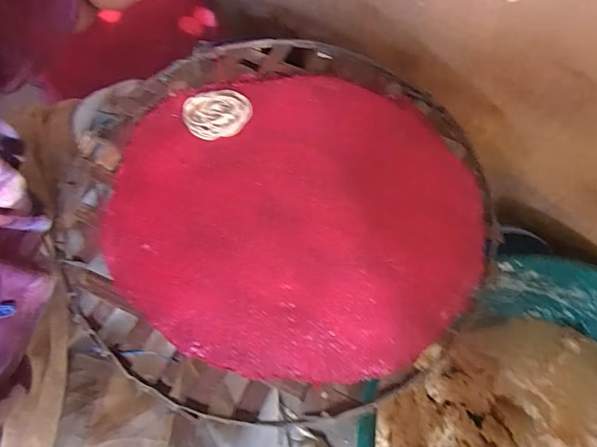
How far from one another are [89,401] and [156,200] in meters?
0.21

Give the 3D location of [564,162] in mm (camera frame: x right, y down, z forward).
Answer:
(313, -72, 487)

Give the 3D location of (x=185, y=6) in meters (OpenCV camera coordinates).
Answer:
(-0.223, -0.427, 0.816)

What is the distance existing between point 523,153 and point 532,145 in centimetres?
1.8

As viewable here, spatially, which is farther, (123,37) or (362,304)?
(123,37)

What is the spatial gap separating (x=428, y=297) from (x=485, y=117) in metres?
0.29

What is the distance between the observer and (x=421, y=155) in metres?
0.43

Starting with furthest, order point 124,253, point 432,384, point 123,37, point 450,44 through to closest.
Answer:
point 123,37 > point 432,384 > point 450,44 > point 124,253

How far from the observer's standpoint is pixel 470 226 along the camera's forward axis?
39.7 cm

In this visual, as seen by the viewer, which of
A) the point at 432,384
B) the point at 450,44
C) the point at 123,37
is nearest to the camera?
the point at 450,44

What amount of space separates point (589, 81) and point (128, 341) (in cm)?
50.3

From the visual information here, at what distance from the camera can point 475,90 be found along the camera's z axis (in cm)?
52.5

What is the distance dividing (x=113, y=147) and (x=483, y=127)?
459 millimetres

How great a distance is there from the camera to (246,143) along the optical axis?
1.439 feet

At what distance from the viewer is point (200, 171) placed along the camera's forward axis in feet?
1.38

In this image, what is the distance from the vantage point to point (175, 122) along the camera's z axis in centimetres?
44.3

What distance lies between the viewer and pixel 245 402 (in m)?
0.35

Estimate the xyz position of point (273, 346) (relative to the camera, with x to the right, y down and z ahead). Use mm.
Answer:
(-22, 108, 363)

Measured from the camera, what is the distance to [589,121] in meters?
0.43

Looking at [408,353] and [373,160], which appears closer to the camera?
[408,353]

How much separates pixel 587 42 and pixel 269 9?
50.6cm

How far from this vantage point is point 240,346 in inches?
14.27

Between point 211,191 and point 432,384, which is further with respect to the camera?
point 432,384
